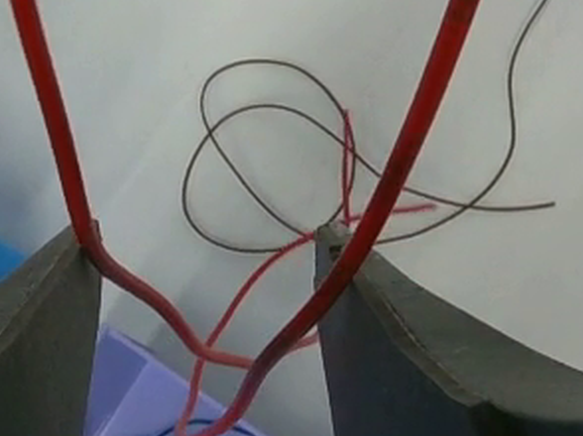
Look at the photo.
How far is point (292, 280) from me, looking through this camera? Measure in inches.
16.9in.
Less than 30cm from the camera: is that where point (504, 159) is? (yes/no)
No.
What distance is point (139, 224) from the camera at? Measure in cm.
44.8cm.
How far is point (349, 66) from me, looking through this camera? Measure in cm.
46.3cm.
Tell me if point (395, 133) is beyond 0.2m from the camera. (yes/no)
Yes.
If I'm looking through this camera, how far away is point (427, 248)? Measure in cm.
42.4cm.
